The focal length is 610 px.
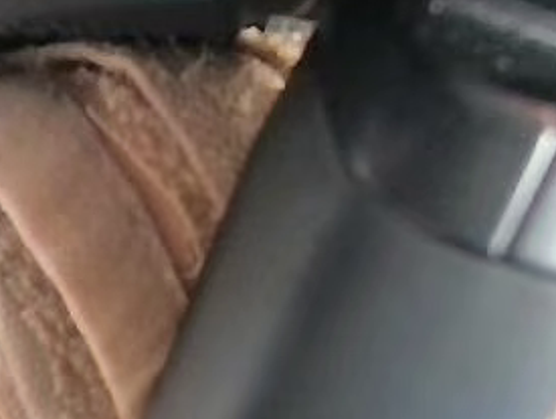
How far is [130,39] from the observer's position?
6.9 centimetres

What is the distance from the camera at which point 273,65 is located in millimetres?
75

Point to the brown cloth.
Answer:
(13, 298)

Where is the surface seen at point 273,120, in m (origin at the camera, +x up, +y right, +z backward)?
(0.009, -0.001, -0.064)

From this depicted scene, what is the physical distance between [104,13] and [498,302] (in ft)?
0.147

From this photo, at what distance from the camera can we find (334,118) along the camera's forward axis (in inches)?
2.22

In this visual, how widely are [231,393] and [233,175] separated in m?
0.026

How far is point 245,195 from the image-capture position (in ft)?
0.209

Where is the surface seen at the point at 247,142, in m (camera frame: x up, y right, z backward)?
(0.008, -0.004, -0.074)

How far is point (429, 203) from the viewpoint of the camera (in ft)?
0.174

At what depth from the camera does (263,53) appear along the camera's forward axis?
0.243 feet

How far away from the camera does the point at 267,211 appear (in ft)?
0.198

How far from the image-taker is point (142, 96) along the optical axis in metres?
0.072

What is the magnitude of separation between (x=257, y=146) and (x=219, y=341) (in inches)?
0.81
